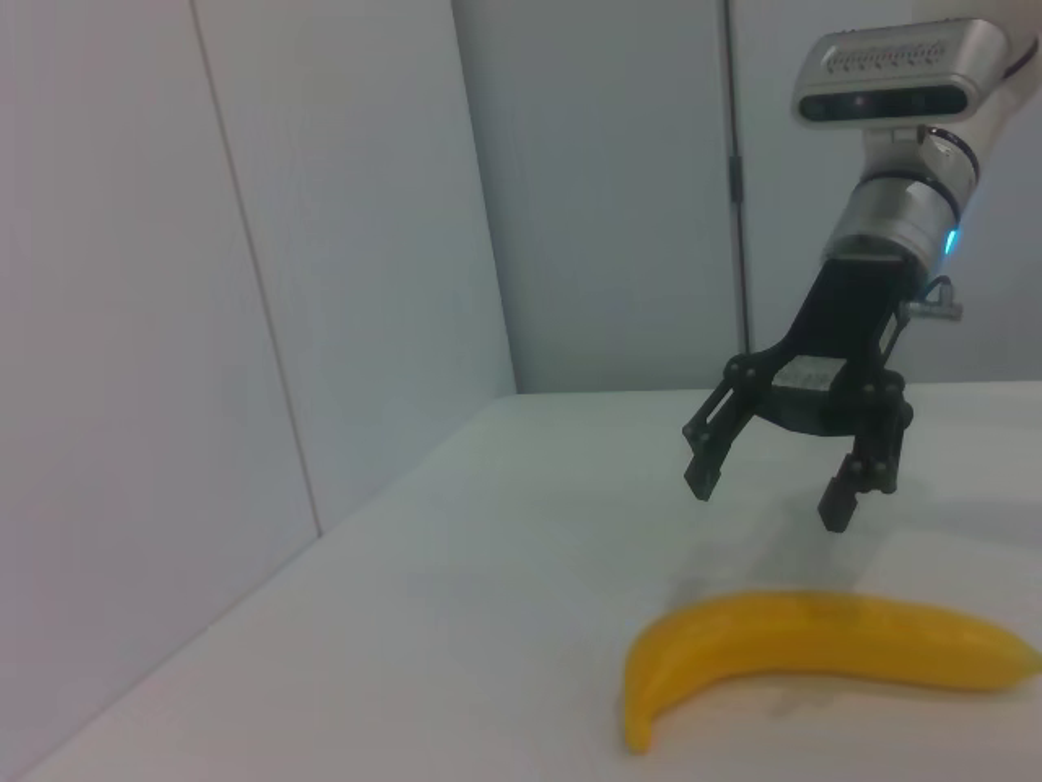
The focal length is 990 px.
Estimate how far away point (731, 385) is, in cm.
50.2
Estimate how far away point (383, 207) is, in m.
0.807
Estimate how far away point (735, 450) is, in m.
0.767
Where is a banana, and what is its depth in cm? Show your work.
Position in the image: (814, 650)
Edge pixels: (625, 684), (989, 620)
Size in pixels = sqrt((989 - 625)**2 + (684 - 620)**2) = 370 px
True size ~ 17.1 cm
Depth = focal length * true size / size in pixels = 990 * 17.1 / 370 = 45.8 cm
